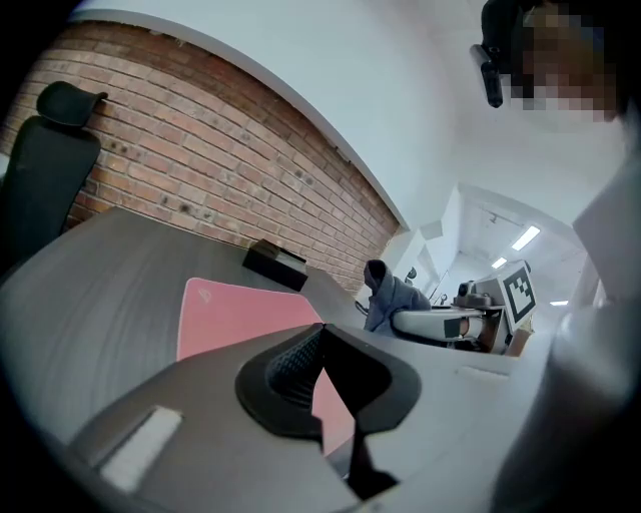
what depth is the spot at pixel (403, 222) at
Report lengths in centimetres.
123.9
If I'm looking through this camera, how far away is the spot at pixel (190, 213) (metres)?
0.496
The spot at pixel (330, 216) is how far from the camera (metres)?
0.913
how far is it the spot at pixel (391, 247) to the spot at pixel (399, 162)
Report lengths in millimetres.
824
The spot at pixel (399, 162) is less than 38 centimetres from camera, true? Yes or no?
No.
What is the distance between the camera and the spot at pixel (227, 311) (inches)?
12.3
